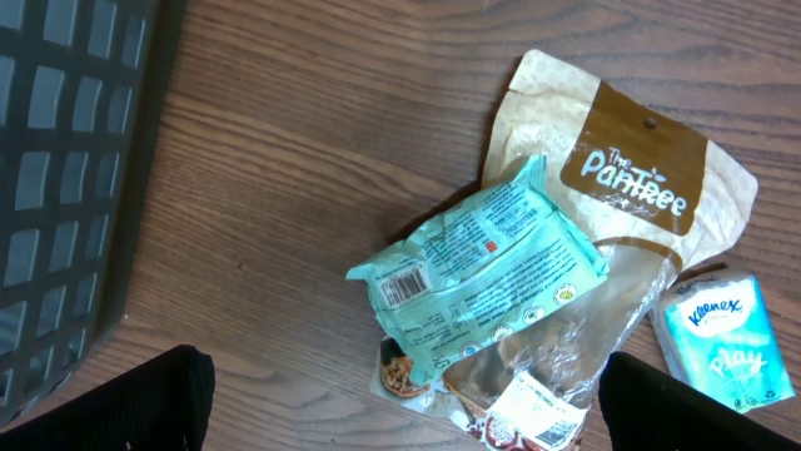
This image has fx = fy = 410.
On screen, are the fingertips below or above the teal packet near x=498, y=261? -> In the camera image, the fingertips are below the teal packet near x=498, y=261.
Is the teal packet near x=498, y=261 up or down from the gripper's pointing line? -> Move down.
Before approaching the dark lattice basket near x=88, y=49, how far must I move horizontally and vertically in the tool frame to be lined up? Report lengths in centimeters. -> You'd move 14.3 cm left and 6.4 cm up.
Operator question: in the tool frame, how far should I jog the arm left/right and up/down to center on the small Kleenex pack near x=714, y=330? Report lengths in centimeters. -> Shift 17.3 cm right and 7.6 cm down.
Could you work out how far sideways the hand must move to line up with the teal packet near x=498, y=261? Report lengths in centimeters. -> 5.1 cm right, more or less.
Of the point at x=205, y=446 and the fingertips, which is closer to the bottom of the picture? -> The point at x=205, y=446 is closer to the bottom edge than the fingertips.
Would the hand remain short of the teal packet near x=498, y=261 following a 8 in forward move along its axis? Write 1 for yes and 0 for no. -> 0
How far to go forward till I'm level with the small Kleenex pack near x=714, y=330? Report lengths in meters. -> Around 0.104 m to go.
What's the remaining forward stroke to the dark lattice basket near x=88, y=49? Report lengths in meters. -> Looks like 0.130 m.
